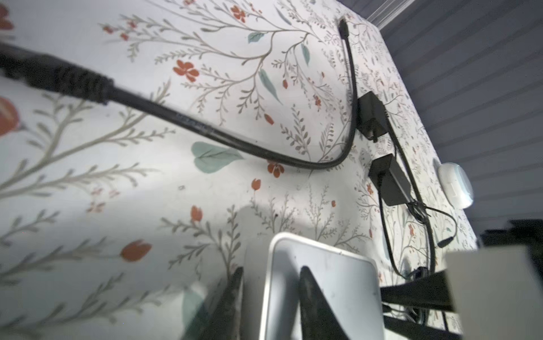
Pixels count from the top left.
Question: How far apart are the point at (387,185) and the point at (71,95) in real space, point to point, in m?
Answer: Around 0.267 m.

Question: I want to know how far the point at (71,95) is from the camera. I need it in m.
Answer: Around 0.073 m.

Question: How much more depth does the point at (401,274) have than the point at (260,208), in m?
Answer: Around 0.089 m.

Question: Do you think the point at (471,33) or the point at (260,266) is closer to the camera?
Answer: The point at (260,266).

